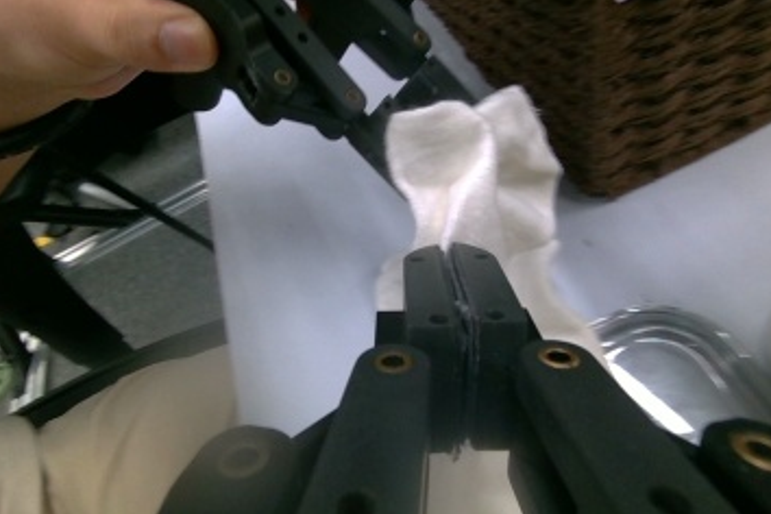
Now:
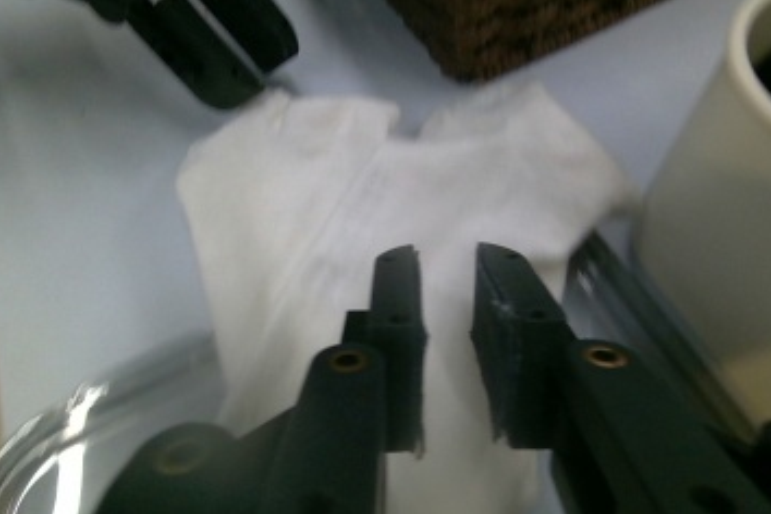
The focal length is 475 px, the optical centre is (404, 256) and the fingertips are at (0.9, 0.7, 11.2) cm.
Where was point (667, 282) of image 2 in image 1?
out of view
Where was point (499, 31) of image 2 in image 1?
[630, 158]
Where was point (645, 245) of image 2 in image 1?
out of view
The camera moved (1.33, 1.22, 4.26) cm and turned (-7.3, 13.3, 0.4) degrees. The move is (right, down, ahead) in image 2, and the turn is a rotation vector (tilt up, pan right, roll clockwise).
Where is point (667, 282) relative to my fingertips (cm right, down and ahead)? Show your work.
Same point in image 1: out of view, so can't triangulate
Estimated depth ≈ 13.6 cm
Right of the camera = (x − centre x) × depth ÷ focal length = (667 − 404) × 13.6 ÷ 475 = 7.5 cm
Down from the camera = (y − centre y) × depth ÷ focal length = (282 − 256) × 13.6 ÷ 475 = 0.7 cm
From the fingertips = (right, down, depth) − fingertips = (7.5, 0.7, 13.6) − (0.9, 0.7, 11.2) = (6.6, 0.0, 2.4) cm
Between the fingers? no
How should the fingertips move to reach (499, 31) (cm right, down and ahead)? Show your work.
Same point in image 1: (630, 158)
Lens distortion: small
Without the rotation = (630, 158) rotated by (7.3, -13.3, -0.4) degrees = (510, 102)
Disparity in y = 102 − 31 = 71 px
Pixels from centre = 102 − 256 = -154 px
Depth = (focal length × move down − pixels from centre × move ahead) ÷ disparity = (475 × 1.22 − (-154) × 4.26) ÷ 71 = (579.5 − (-656.04)) ÷ 71 = 1235.54 ÷ 71 = 17.4 cm
Right of the camera = (x − centre x) × depth ÷ focal length = (499 − 404) × 17.4 ÷ 475 = 3.5 cm
Down from the camera = (y − centre y) × depth ÷ focal length = (31 − 256) × 17.4 ÷ 475 = -8.2 cm
From the fingertips = (right, down, depth) − fingertips = (3.5, -8.2, 17.4) − (0.9, 0.7, 11.2) = (2.6, -8.9, 6.2) cm
Between the fingers? no
